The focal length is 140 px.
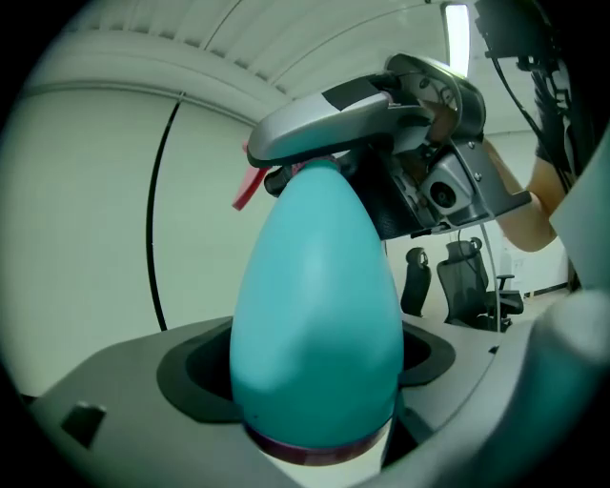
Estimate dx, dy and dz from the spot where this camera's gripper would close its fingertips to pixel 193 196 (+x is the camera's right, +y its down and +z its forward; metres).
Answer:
(-0.752, -0.355, 0.649)

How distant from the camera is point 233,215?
3.159 ft

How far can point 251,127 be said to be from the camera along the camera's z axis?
1129 mm

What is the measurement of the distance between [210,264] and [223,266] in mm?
89

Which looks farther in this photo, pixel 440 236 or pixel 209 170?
pixel 440 236

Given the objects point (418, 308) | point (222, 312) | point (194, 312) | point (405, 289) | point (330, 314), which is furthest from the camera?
point (405, 289)

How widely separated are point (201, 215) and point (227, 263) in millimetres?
358

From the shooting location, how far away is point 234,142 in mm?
997

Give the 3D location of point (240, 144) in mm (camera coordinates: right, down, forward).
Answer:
(-599, -866, 1040)

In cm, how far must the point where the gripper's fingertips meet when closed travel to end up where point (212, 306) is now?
97.4

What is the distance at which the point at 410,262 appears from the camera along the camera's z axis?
47.50 inches

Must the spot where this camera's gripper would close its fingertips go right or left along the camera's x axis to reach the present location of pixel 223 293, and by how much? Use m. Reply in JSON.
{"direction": "left", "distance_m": 0.575}

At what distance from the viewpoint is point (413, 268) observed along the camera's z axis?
3.804ft

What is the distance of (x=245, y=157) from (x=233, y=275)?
97.9 cm

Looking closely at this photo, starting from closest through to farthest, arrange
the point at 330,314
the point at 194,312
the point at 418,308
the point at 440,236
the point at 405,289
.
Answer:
1. the point at 330,314
2. the point at 194,312
3. the point at 418,308
4. the point at 405,289
5. the point at 440,236

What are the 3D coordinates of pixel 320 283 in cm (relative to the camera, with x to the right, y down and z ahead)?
(0.5, 1.8, 6.3)

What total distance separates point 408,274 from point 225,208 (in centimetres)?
171.8

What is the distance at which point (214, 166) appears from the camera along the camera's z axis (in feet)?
2.862

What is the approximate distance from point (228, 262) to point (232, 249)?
9.7 centimetres

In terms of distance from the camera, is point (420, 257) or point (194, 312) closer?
point (194, 312)

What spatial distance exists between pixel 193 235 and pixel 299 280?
986mm

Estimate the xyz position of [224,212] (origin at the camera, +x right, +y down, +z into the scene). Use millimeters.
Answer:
(-597, -222, 915)

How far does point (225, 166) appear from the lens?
36.83 inches

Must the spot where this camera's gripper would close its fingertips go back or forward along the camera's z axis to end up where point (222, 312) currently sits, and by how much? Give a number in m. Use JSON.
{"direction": "forward", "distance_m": 0.702}

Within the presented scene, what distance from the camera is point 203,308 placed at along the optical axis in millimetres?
728

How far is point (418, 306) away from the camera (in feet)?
3.232

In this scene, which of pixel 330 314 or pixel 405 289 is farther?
pixel 405 289
